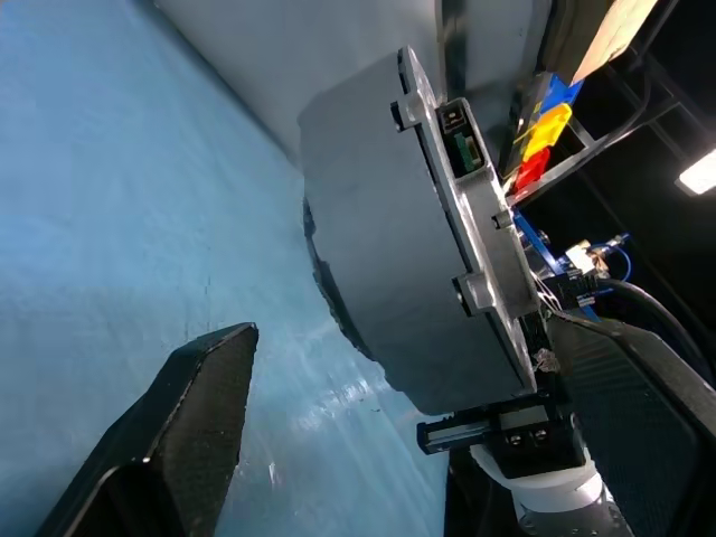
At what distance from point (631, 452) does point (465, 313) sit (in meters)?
0.035

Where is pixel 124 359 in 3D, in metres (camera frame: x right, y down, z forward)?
(-0.087, 0.033, 0.164)

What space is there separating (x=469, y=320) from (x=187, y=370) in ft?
0.176

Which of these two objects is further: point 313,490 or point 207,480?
point 313,490

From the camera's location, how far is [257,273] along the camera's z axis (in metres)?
0.339

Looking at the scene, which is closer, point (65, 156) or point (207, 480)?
point (207, 480)

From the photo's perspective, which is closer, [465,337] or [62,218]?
[465,337]

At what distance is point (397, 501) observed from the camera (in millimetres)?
338

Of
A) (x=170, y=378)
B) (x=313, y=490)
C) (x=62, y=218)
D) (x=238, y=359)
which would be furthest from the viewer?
(x=313, y=490)

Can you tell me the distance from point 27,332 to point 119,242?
80mm

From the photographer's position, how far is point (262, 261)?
359mm

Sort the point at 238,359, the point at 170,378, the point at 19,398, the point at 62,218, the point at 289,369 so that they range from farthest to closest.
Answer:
1. the point at 289,369
2. the point at 62,218
3. the point at 19,398
4. the point at 238,359
5. the point at 170,378

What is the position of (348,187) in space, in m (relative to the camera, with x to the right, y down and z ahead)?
(-0.002, -0.017, 0.090)

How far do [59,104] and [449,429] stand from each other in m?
0.240

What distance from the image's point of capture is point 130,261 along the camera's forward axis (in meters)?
0.202

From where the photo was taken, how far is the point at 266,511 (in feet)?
0.639

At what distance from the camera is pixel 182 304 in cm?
22.4

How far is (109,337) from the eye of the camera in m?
0.162

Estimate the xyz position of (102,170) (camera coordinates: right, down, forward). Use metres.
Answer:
(-0.130, -0.052, 0.223)

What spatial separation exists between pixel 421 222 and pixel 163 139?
28.7 centimetres

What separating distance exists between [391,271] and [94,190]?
0.183 metres

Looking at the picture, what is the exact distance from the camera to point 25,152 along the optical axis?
0.179 metres

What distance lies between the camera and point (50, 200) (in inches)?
6.96
